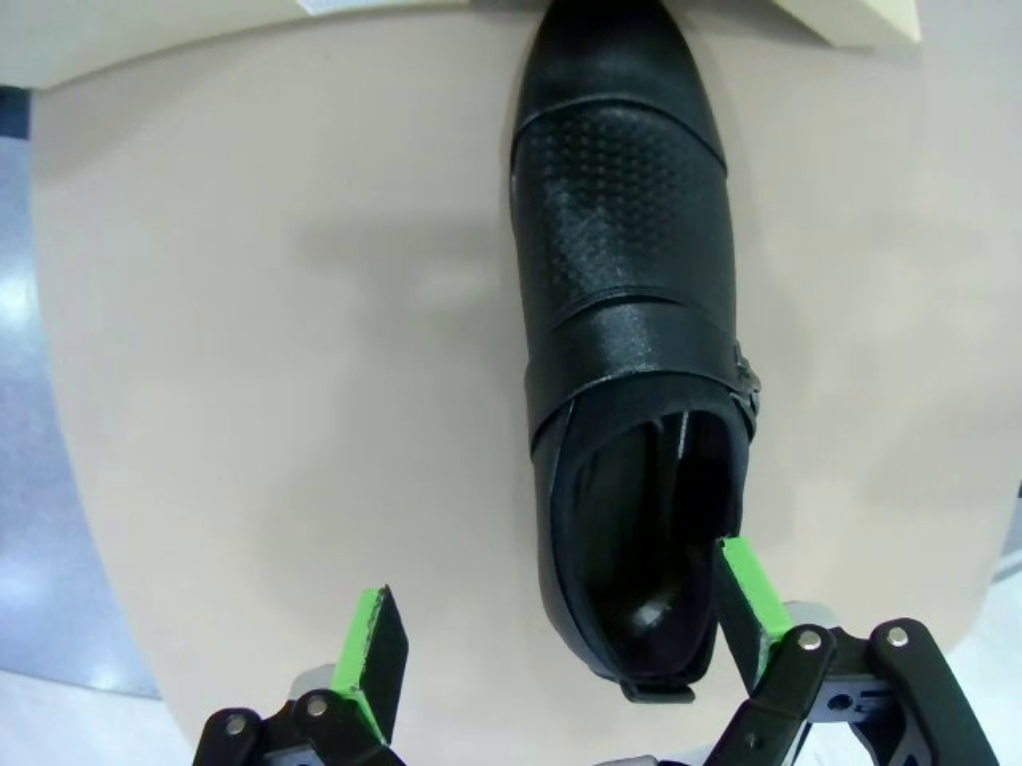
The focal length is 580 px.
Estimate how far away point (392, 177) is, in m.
0.216
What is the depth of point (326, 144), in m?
0.208
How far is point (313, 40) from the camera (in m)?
0.193
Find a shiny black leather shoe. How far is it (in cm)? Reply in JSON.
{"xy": [641, 382], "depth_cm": 15.8}
